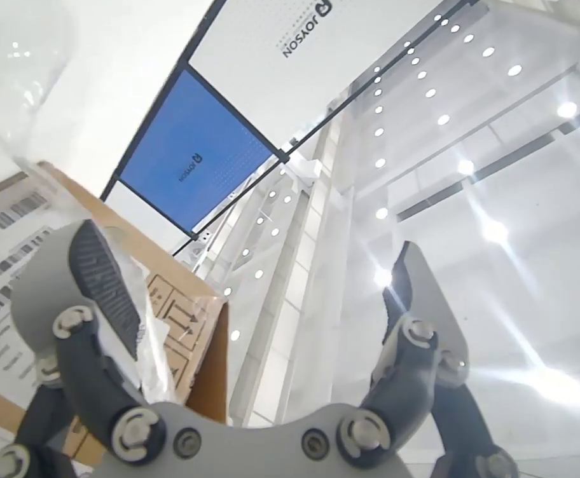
Operator: Which of the two, the point at (x=244, y=117) or the point at (x=201, y=201), is further from the camera? Answer in JSON.
Robot: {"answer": "point at (x=201, y=201)"}
Operator: Which of the two, the point at (x=268, y=145) or the point at (x=112, y=305), is further from the camera? Answer in JSON.
Robot: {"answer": "point at (x=268, y=145)"}
Operator: Which of the two, the point at (x=411, y=266) or the point at (x=74, y=126), is further from the camera? Answer in JSON.
Robot: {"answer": "point at (x=74, y=126)"}
